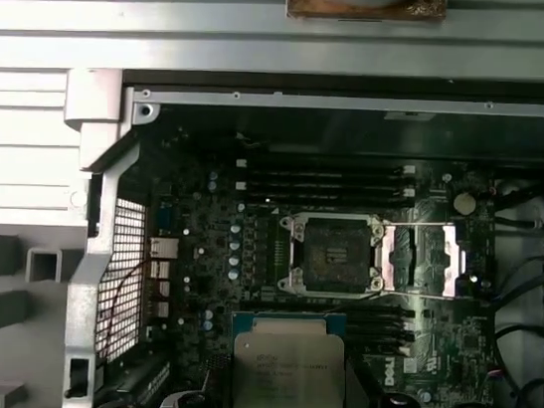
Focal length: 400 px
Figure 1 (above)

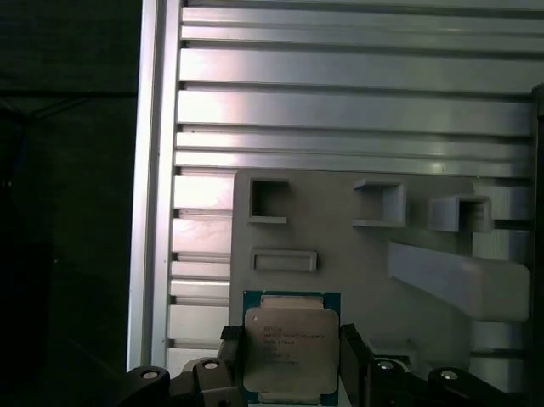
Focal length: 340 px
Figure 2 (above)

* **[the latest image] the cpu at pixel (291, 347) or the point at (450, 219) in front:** the cpu at pixel (291, 347)
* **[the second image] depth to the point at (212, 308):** 31 centimeters
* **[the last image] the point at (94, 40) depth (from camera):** 120 centimeters
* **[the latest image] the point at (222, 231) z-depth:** 31 centimeters
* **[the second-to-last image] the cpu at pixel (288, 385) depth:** 15 centimeters
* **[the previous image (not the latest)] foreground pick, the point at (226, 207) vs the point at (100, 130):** the point at (100, 130)
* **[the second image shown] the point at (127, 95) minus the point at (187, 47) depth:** 86 centimeters
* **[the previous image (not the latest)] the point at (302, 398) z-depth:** 15 centimeters
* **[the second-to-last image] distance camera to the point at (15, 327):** 36 centimeters
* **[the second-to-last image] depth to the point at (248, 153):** 35 centimeters
